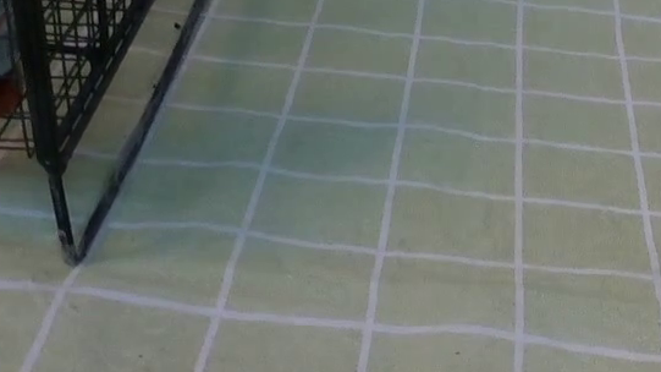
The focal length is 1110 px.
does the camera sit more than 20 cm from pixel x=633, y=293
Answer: Yes
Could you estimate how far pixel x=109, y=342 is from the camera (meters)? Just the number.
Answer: 0.356
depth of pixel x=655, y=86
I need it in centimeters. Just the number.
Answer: 48.5
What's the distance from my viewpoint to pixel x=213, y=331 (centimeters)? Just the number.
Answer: 35.9
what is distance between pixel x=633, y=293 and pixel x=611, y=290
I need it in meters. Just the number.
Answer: 0.008
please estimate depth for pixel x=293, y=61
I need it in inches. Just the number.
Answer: 19.5
